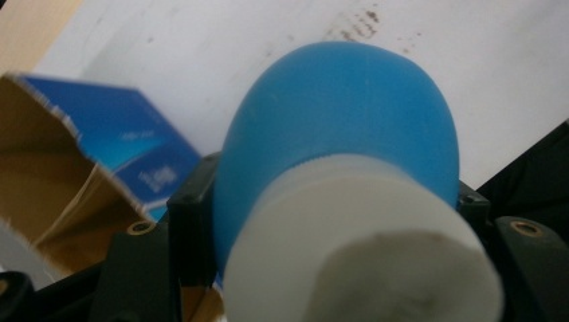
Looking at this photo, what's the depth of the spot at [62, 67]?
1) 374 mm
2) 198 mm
1) 374 mm
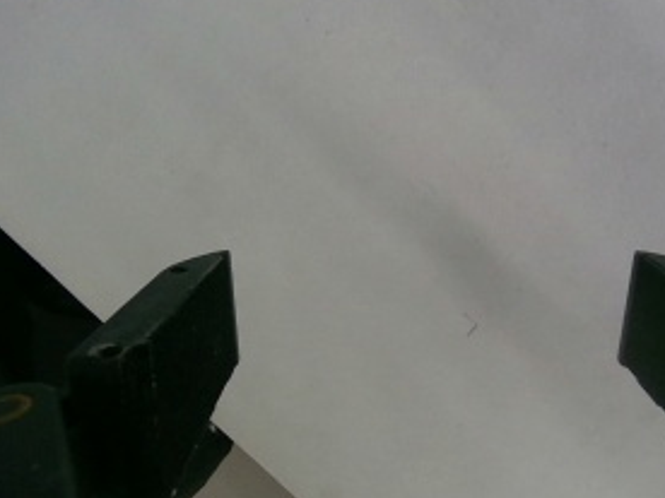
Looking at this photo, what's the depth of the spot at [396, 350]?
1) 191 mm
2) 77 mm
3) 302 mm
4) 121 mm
1) 191 mm
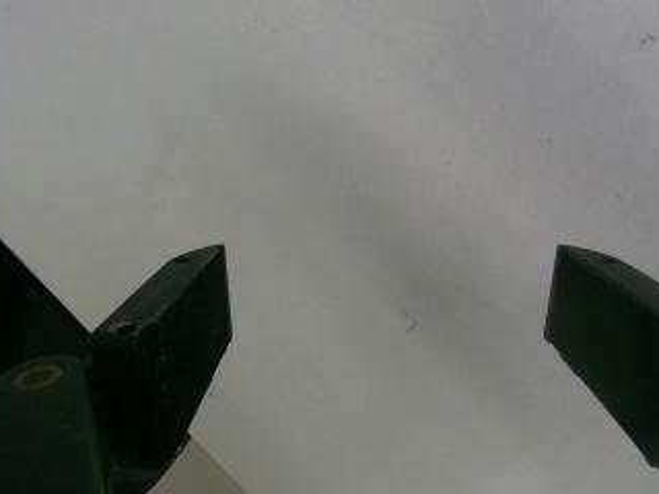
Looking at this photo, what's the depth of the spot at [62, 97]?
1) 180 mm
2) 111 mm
1) 180 mm
